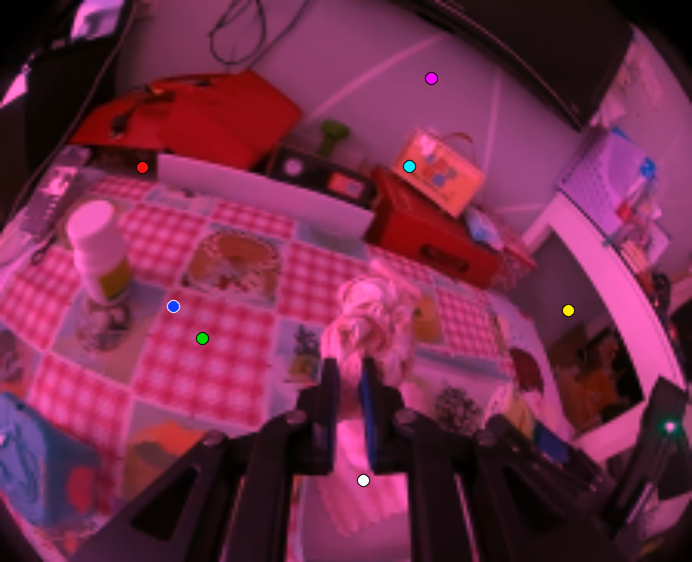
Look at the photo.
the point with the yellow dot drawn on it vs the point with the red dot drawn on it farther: The point with the yellow dot drawn on it.
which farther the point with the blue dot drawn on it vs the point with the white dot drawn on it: The point with the blue dot drawn on it.
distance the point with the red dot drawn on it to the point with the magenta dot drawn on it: 28.8 inches.
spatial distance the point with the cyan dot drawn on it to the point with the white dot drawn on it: 24.4 inches.
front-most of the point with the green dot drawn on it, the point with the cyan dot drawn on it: The point with the green dot drawn on it.
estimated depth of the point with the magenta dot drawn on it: 18.4 inches.
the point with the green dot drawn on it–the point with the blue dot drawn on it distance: 2.0 inches.
